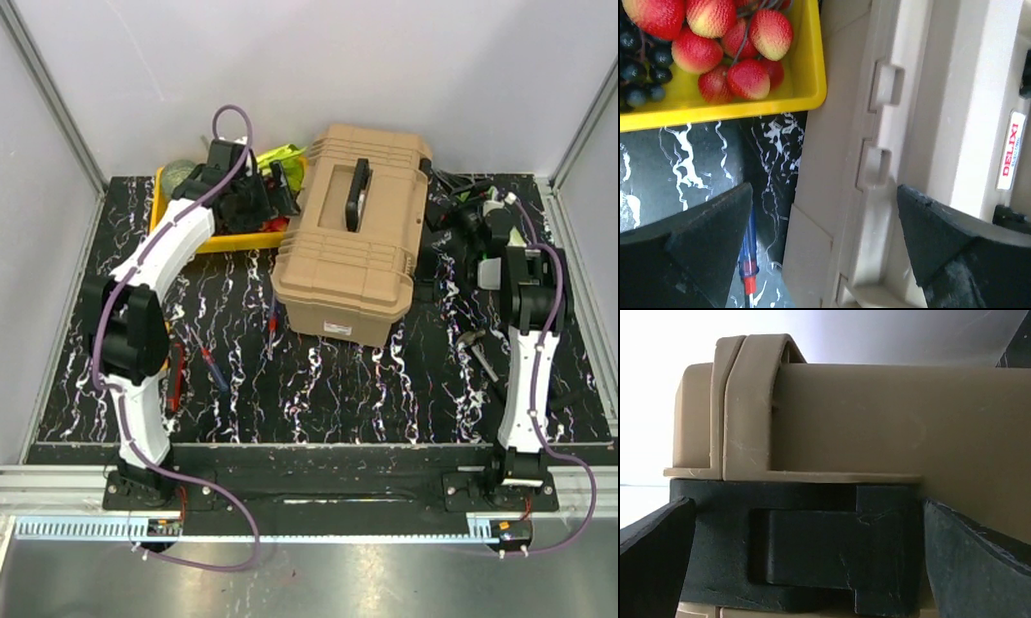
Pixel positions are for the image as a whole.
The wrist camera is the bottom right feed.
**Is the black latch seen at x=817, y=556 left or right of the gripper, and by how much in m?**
0.004m to the right, approximately.

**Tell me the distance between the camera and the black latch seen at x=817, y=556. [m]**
The camera is 0.143m from the black latch seen at x=817, y=556.

